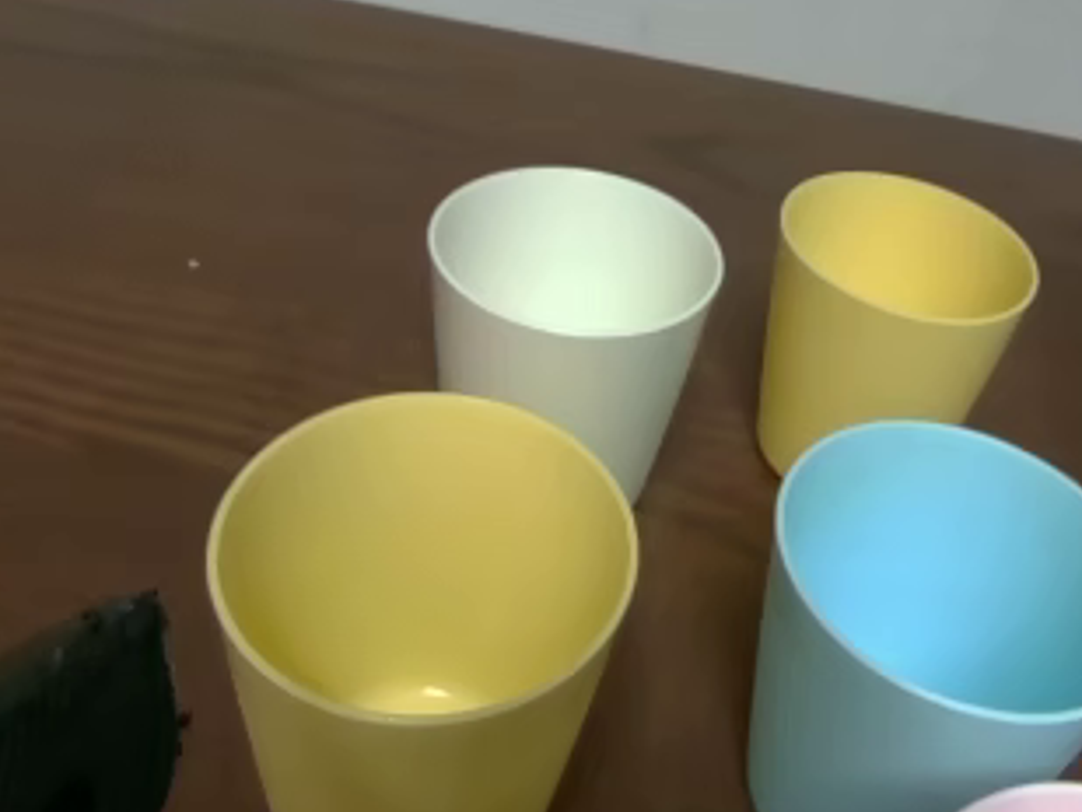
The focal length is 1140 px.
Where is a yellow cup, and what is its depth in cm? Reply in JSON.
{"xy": [908, 271], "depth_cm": 35.8}
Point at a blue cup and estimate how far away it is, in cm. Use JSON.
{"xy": [961, 610], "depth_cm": 27.1}
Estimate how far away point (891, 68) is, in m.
0.59
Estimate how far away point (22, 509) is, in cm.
29.9
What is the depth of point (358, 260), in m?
0.41
